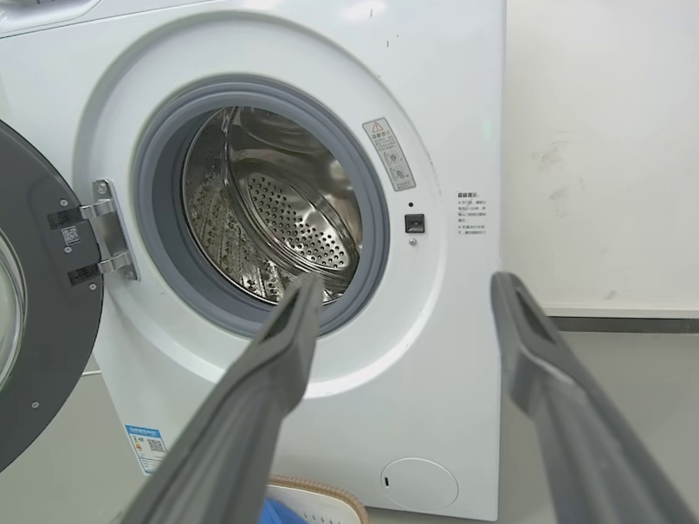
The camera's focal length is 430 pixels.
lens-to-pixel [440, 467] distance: 58.5 centimetres
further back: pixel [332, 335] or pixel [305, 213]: pixel [305, 213]
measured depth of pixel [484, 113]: 39.6 centimetres
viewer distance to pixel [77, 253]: 56.6 centimetres
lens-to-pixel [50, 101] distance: 54.5 centimetres
